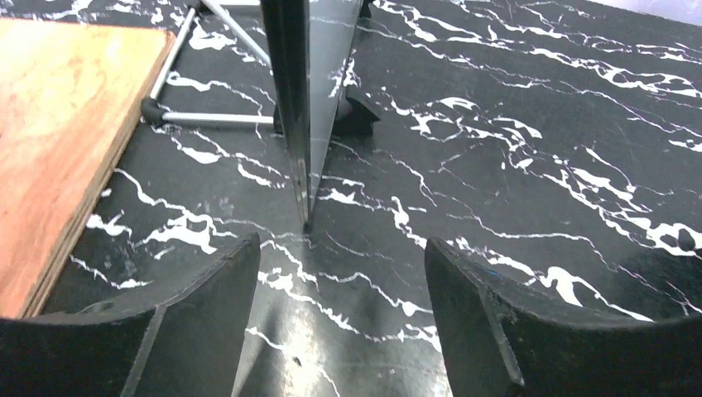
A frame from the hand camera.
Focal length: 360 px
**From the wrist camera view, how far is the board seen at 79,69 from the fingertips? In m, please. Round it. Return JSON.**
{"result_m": 0.26}

